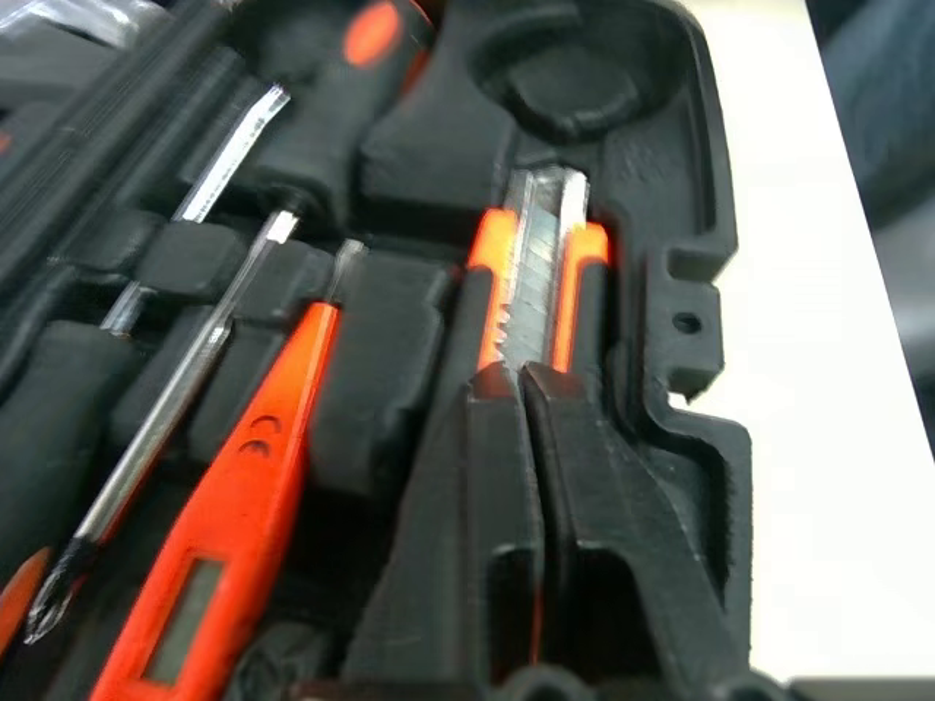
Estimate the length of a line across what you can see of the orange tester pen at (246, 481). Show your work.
Actual span ≈ 1.5 cm
Opposite edges: (212, 464), (297, 507)
Span in the image = sqrt((297 - 212)^2 + (507 - 464)^2) = 95 px
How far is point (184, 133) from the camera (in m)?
0.14
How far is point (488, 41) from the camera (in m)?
0.16
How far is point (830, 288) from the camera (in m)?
0.14
